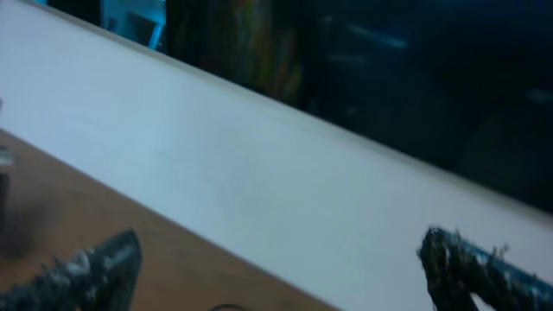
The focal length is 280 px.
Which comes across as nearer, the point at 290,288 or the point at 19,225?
the point at 19,225

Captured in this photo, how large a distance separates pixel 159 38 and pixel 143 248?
0.516m

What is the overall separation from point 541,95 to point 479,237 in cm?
31.7

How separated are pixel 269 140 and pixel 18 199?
513 mm

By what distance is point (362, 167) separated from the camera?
2.039ft

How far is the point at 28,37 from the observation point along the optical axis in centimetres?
76.2

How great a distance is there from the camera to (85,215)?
0.578m

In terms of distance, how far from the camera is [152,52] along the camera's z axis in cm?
69.6

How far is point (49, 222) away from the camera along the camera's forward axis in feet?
1.689

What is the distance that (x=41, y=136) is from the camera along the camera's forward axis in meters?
0.773

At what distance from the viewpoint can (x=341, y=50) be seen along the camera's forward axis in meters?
0.653

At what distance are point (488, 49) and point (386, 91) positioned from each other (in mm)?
213

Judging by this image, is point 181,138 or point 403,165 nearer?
point 403,165

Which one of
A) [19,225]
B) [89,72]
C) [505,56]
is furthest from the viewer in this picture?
[89,72]

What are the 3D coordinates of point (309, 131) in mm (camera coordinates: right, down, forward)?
(81, -51, 637)

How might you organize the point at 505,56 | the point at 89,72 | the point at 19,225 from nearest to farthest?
the point at 19,225, the point at 505,56, the point at 89,72

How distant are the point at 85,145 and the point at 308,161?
1.943 ft

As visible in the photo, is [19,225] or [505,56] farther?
[505,56]

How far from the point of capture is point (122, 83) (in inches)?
28.13

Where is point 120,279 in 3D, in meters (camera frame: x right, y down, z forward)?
(-0.046, 0.038, 0.084)

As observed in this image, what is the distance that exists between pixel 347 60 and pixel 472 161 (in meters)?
0.353

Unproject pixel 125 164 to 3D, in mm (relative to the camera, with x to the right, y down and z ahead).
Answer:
(-385, 27, 725)

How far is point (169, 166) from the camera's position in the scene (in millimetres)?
702
